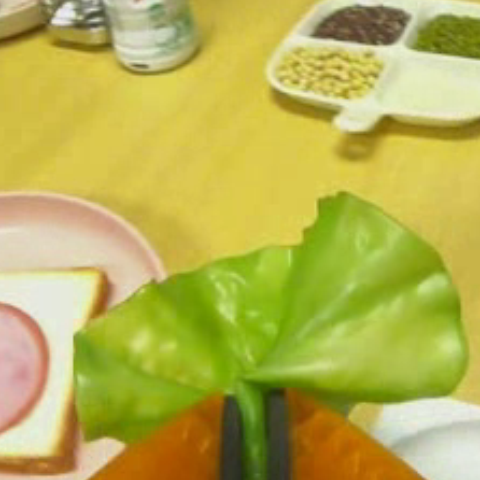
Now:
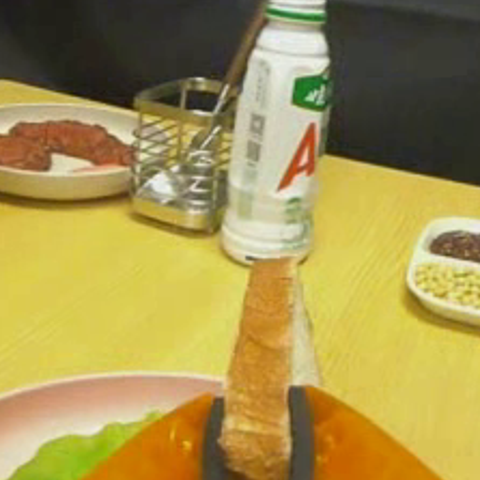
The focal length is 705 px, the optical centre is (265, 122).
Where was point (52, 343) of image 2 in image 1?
out of view
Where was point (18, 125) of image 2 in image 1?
out of view
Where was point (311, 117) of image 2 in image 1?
out of view
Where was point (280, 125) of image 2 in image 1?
out of view
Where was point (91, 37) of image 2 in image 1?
out of view
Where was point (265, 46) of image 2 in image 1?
out of view
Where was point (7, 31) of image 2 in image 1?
out of view
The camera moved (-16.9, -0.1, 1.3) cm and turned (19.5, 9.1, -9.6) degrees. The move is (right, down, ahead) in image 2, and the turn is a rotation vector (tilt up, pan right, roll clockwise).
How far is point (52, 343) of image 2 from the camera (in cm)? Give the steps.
Same point in image 1: out of view, so can't triangulate
Depth ≈ 36.3 cm
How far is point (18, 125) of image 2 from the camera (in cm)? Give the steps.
Same point in image 1: out of view, so can't triangulate
Depth ≈ 65.0 cm
